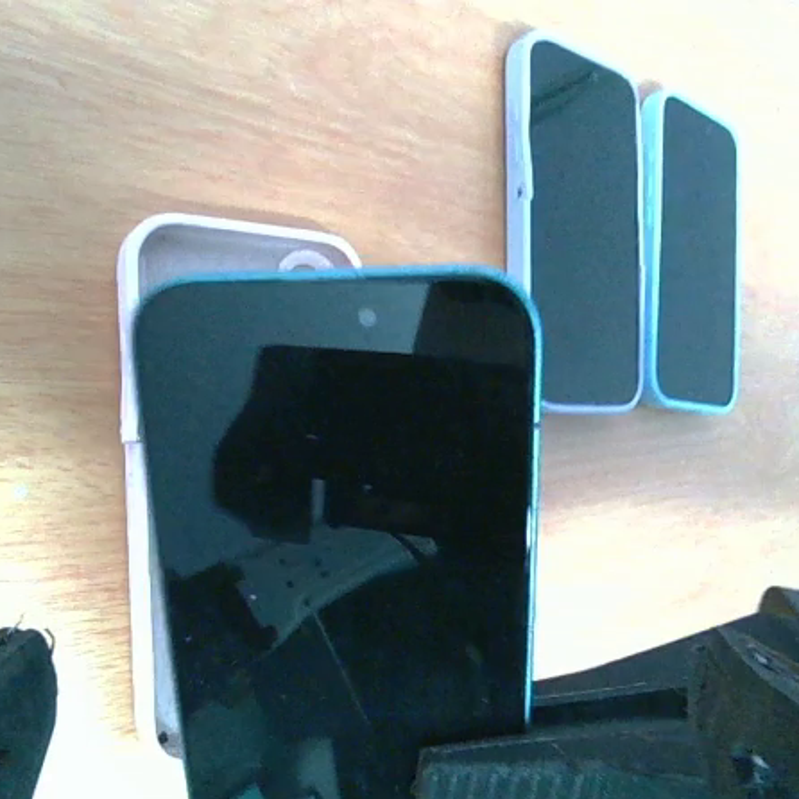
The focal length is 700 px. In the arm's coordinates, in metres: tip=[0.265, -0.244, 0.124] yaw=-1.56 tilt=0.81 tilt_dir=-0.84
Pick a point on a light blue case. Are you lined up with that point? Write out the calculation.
Light blue case: pixel (656, 103)
Where the gripper would land if lowered straight down: (229, 614)
Offset right in the picture: about 0.238 m
Offset up in the picture: about 0.193 m
Picture right, in the arm's axes = (cos(yaw), sin(yaw)) = (cos(-1.56), sin(-1.56)) = (0.011, -1.000)
Picture up, in the arm's axes = (-sin(yaw), cos(yaw)) = (1.000, 0.011)
Move = offset right * picture right + offset up * picture up = 0.238 * (0.011, -1.000) + 0.193 * (1.000, 0.011) = (0.196, -0.236) m
Target = tip + move = (0.265, -0.244) + (0.196, -0.236) = (0.461, -0.480) m
Distance to move = sqrt(0.196^2 + (-0.236)^2) = 0.307 m
Lined up (within 0.02 m)? 0.307 >= 0.02, so no
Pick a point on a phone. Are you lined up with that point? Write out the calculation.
Phone: pixel (343, 420)
Where the gripper would land if lowered straight down: (229, 614)
Offset right in the picture: about 0.009 m
Offset up in the picture: about 0.035 m
Picture right, in the arm's axes = (cos(yaw), sin(yaw)) = (cos(-1.56), sin(-1.56)) = (0.011, -1.000)
Picture up, in the arm's axes = (-sin(yaw), cos(yaw)) = (1.000, 0.011)
Move = offset right * picture right + offset up * picture up = 0.009 * (0.011, -1.000) + 0.035 * (1.000, 0.011) = (0.035, -0.009) m
Target = tip + move = (0.265, -0.244) + (0.035, -0.009) = (0.300, -0.253) m
Distance to move = sqrt(0.035^2 + (-0.009)^2) = 0.036 m
Lined up (within 0.02 m)? 0.036 >= 0.02, so no
